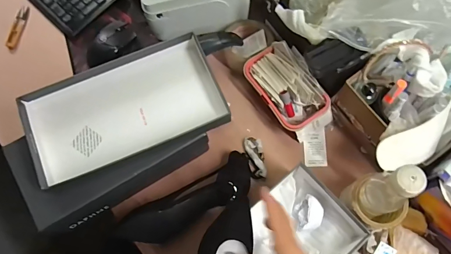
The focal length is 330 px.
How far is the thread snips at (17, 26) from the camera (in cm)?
70.4
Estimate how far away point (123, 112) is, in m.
0.53
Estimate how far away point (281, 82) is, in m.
0.59
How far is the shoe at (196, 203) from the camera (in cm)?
57.7
